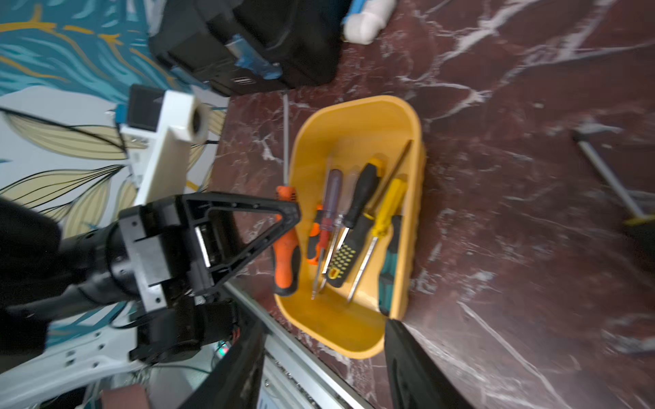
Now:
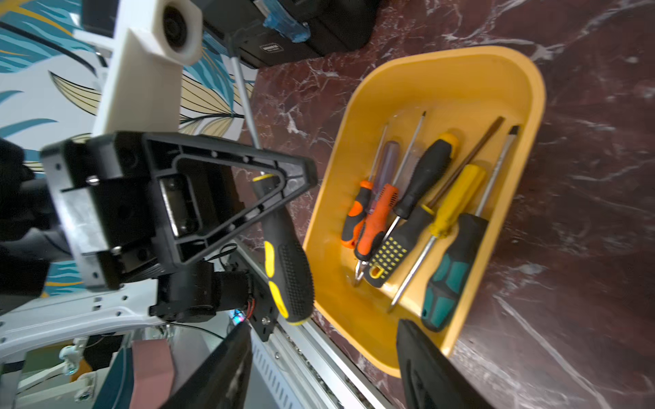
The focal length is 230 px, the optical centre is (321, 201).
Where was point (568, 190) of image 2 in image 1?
[504, 208]
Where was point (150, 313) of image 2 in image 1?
[131, 358]
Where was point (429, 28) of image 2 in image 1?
[386, 69]
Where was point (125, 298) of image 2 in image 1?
[101, 346]
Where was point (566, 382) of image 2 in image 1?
[518, 370]
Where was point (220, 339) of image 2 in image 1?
[205, 372]
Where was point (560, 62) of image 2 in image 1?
[490, 104]
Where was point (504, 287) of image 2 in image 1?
[464, 293]
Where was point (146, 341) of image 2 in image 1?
[117, 389]
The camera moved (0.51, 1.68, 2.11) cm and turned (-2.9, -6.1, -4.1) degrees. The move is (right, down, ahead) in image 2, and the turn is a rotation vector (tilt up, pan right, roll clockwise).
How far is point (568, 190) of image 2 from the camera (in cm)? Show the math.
Same point in image 1: (504, 208)
Lens distortion: small
Corrected for the turn = (504, 208) rotated by (2.9, 6.1, 4.1) degrees = (547, 212)
Disparity in y = 212 - 190 = 22 px
Pixels from centre = 212 - 201 = 11 px
Depth = (focal length × move down - pixels from centre × move ahead) / disparity = (230 × 1.68 - 11 × 2.11) / 22 = (386.4 - 23.21) / 22 = 363.19 / 22 = 16.5 cm
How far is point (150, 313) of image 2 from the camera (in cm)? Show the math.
Same point in image 1: (131, 358)
Lens distortion: small, but non-square pixels can throw off triangulation
Estimated depth ≈ 31.1 cm
